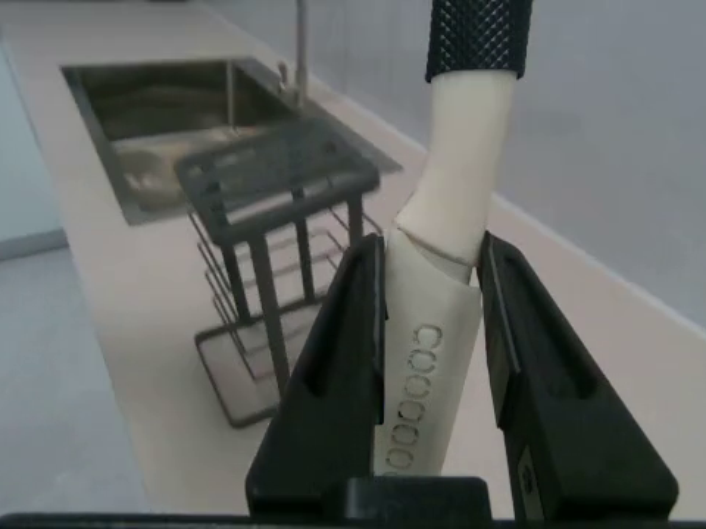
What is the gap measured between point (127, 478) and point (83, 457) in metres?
0.147

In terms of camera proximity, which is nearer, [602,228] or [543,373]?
[543,373]

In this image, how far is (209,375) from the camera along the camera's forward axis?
0.493m

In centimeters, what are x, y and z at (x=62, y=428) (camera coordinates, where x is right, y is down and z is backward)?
(-77.8, 44.2, -135.8)

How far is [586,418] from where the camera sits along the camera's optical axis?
2.86 inches

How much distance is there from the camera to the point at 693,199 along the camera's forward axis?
1.776 feet

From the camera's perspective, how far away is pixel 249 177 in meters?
0.364

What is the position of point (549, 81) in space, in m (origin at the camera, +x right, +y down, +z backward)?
(0.283, -0.264, -0.665)

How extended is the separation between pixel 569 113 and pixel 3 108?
1619 millimetres

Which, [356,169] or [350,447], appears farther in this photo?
[356,169]

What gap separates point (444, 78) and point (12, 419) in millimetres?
1657

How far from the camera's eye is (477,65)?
0.105 metres

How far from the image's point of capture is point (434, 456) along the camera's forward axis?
0.133 meters

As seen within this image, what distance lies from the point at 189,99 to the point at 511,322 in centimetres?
137.5

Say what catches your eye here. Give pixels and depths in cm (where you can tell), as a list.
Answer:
- faucet (299, 44)
- sink (169, 103): 126.8 cm

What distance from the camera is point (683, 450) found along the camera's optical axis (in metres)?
0.463

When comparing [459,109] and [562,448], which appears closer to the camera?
[562,448]

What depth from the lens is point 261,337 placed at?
530mm
